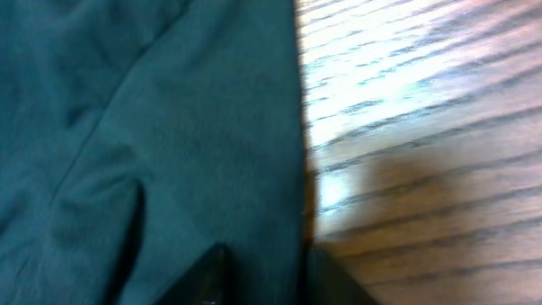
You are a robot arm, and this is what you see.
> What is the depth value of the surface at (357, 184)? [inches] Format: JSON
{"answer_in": 3.7}
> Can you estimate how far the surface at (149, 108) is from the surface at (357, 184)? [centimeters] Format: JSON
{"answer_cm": 8.3}
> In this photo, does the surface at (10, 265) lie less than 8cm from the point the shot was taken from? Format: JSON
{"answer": false}
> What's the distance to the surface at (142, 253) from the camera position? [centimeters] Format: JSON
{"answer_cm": 11.1}
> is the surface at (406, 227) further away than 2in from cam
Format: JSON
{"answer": true}
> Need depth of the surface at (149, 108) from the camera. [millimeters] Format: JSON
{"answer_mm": 113}
